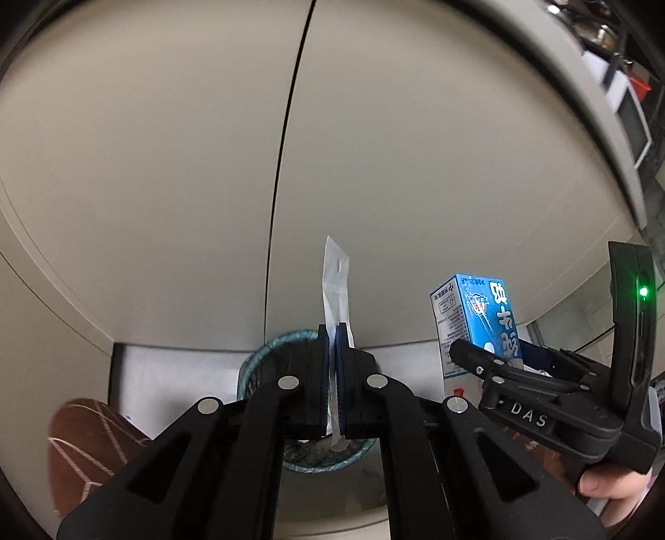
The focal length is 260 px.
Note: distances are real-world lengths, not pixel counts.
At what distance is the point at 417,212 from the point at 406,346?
63.6 cm

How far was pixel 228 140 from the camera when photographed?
0.172 m

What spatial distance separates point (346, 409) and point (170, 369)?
0.759 m

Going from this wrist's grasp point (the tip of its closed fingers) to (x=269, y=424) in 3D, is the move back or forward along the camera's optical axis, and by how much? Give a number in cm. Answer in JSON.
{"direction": "back", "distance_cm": 7.6}

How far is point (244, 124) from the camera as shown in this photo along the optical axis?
16.4 cm

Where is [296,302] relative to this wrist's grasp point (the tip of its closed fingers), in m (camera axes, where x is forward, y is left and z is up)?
(0.275, 0.054, -0.012)

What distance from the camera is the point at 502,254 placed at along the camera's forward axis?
0.365 metres

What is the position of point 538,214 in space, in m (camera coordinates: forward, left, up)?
(0.285, -0.317, 0.090)

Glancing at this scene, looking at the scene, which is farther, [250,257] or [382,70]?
[250,257]

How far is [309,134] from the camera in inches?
7.09

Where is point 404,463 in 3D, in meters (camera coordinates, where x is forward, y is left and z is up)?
(0.042, -0.016, -0.040)

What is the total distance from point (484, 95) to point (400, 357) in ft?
2.504

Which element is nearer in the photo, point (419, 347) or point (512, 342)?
point (512, 342)

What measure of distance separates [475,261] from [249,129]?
0.374 meters

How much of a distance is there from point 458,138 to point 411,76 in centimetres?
7.8

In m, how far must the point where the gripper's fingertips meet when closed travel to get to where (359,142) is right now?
0.157

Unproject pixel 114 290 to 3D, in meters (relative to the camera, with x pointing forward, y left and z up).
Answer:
(0.311, 0.356, -0.027)

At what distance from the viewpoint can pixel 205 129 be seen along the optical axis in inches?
6.24

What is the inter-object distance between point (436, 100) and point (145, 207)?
0.288 m

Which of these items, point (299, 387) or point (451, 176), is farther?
point (451, 176)

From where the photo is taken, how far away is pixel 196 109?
0.142 metres

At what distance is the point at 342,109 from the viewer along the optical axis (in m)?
0.164

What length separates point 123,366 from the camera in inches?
22.13

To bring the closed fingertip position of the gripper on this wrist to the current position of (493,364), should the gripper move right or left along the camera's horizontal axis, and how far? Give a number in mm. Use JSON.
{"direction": "right", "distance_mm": 101}

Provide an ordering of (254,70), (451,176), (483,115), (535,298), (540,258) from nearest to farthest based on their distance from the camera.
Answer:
(254,70), (483,115), (451,176), (540,258), (535,298)

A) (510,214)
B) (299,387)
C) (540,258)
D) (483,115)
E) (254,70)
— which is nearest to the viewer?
(299,387)

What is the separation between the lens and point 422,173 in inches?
8.76
